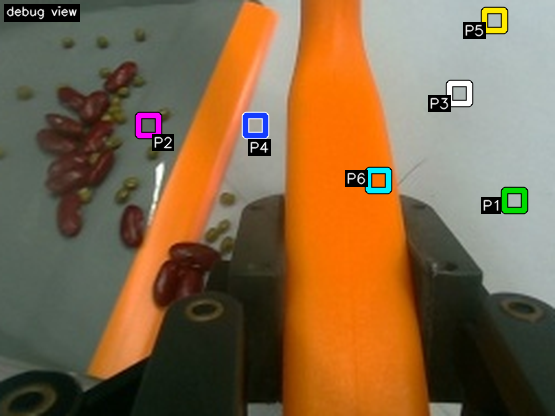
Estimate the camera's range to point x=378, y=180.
0.094 m.
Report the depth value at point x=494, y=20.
0.221 m.
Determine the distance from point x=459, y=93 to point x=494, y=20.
0.053 m.
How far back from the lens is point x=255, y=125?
0.189 m.
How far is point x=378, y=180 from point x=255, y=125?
0.103 m.
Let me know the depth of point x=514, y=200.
0.171 m.
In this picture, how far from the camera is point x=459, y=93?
0.197 m.
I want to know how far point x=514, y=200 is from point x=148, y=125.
0.142 m.
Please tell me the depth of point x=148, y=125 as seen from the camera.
0.189 m.
